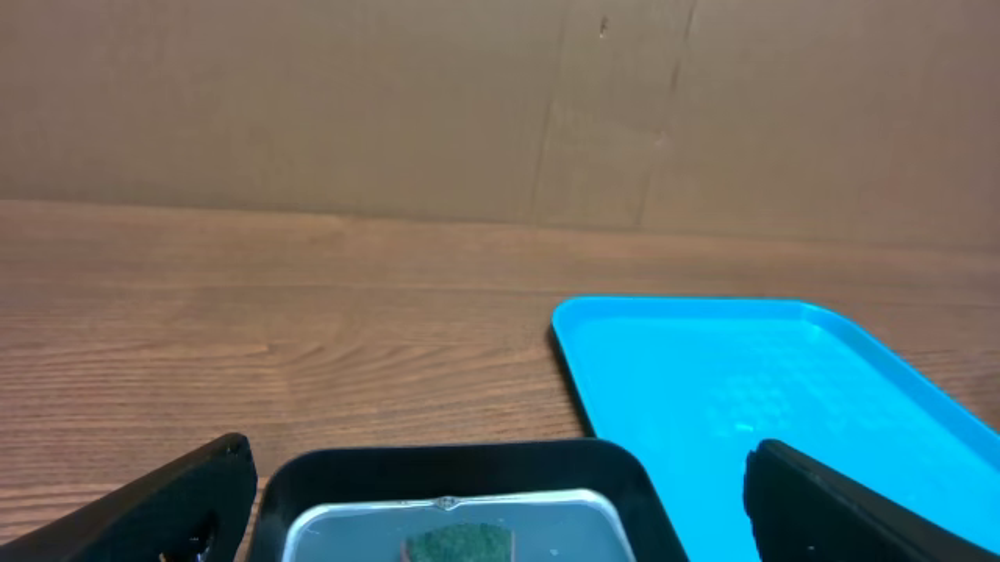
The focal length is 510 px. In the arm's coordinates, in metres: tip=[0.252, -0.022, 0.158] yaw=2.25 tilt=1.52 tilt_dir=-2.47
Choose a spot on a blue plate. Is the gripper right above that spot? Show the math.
Blue plate: pixel (710, 375)
Going straight down, the gripper lands: below the image
Offset right in the image ~ 0.190 m
Offset up in the image ~ 0.253 m
Image right, in the arm's axes = (cos(yaw), sin(yaw)) = (cos(2.25), sin(2.25)) = (-0.628, 0.778)
Image up, in the arm's axes = (-sin(yaw), cos(yaw)) = (-0.778, -0.628)
Move = offset right * image right + offset up * image up = 0.190 * (-0.628, 0.778) + 0.253 * (-0.778, -0.628) = (-0.316, -0.011) m
Target = tip + move = (0.252, -0.022) + (-0.316, -0.011) = (-0.064, -0.033) m
Distance to move = sqrt((-0.316)**2 + (-0.011)**2) = 0.316 m
Lined up (within 0.02 m)? 0.316 >= 0.02, so no
